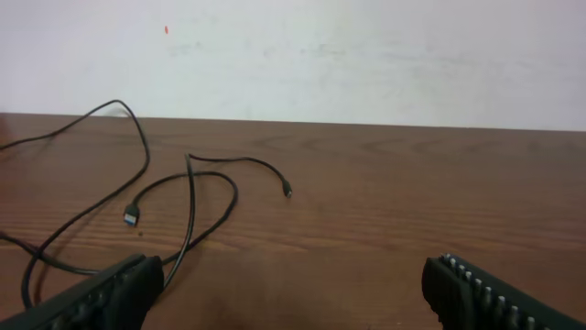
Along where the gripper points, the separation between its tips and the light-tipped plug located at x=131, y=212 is 215 mm.
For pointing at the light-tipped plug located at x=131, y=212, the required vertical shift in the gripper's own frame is down.
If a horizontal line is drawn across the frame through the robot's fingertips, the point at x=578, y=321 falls below it.
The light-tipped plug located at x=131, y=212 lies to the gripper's left.
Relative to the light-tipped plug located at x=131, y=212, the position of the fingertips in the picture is lower.
